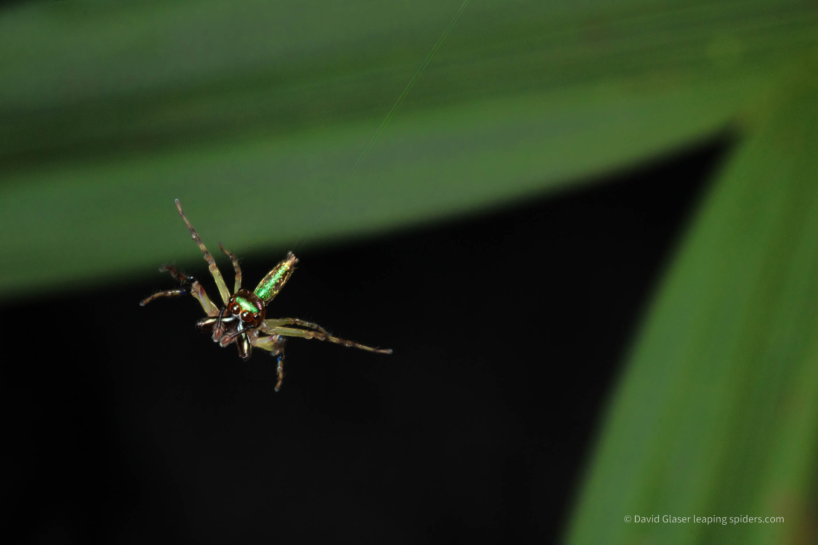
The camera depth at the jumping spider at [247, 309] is 4 cm.
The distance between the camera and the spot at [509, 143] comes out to 4 cm.
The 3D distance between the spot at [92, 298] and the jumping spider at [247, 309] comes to 2 cm.
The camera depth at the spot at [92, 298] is 5 cm.
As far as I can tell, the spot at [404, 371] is 6 cm from the camera.
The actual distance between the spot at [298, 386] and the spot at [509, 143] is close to 3 cm.
